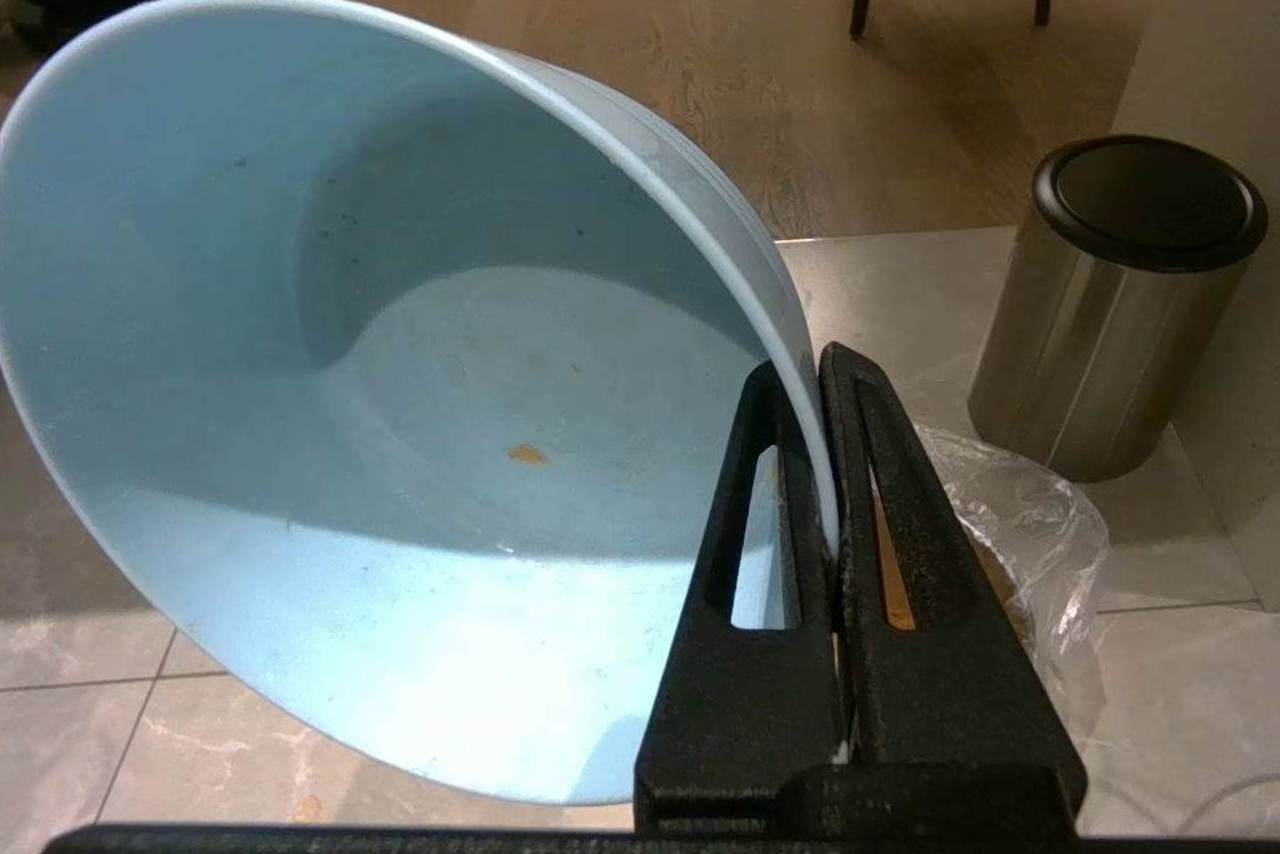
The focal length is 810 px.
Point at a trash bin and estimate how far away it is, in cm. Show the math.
Position in the image: (1143, 230)
Edge pixels: (1013, 257), (1204, 347)
Apparent size = sqrt((1204 - 1013)^2 + (347 - 257)^2) = 211 px
Actual size ≈ 19.6 cm
Distance = focal length * actual size / apparent size = 810 * 19.6 / 211 = 75.2 cm
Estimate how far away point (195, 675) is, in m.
0.787
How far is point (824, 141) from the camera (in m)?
1.372
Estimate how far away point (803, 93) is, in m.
1.480
